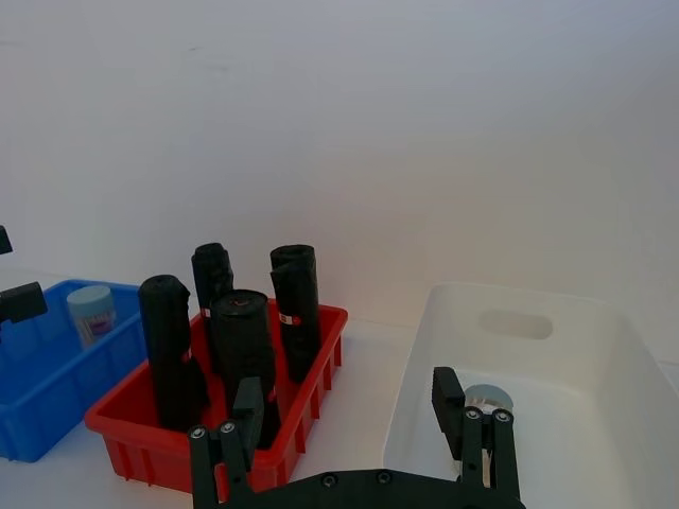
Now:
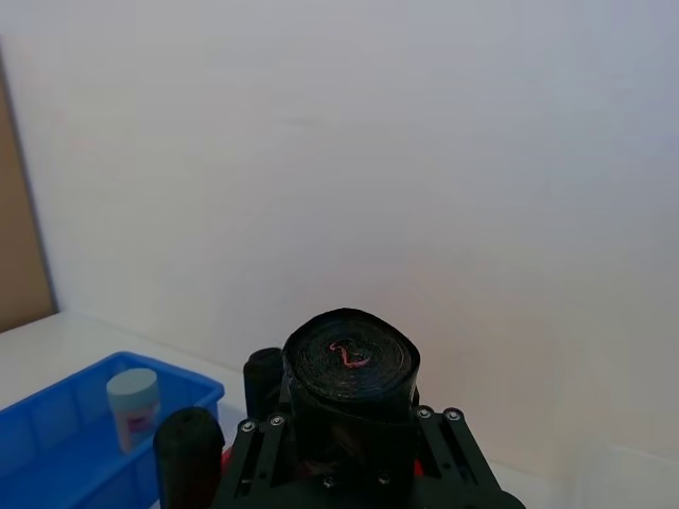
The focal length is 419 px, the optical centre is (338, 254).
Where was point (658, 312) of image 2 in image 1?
[475, 198]
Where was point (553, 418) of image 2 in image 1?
[419, 284]
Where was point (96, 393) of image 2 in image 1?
[50, 314]
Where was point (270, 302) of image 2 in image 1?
[199, 228]
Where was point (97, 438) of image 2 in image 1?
[58, 349]
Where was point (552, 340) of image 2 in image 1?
[414, 227]
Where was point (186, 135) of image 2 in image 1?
[107, 82]
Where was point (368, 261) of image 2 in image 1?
[279, 182]
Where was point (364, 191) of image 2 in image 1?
[272, 125]
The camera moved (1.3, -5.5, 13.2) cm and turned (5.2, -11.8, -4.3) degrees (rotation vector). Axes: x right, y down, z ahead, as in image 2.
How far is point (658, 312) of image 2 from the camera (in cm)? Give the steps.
Match in image 1: (475, 198)
Lens distortion: small
With the camera's turn undone = (475, 198) rotated by (-5.2, 11.8, 4.3) degrees = (580, 248)
Parallax in x = 580 - 658 = -78 px
Pixels from centre = 580 - 338 = 242 px
Depth = (focal length * move right - pixels from centre * move ahead) / parallax = (419 * 1.3 - 242 * 13.2) / (-78) = (544.7 - 3194.4) / (-78) = -2649.7 / (-78) = 34.0 cm
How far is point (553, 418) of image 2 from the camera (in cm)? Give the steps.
Match in image 1: (419, 284)
Lens distortion: small
With the camera's turn undone = (419, 284) rotated by (-5.2, 11.8, 4.3) degrees = (511, 336)
Parallax in y = 336 - 418 = -82 px
Pixels from centre = 336 - 254 = 82 px
Depth = (focal length * move down - pixels from centre * move ahead) / parallax = (419 * (-5.5) - 82 * 13.2) / (-82) = (-2304.5 - 1082.4) / (-82) = -3386.9 / (-82) = 41.3 cm
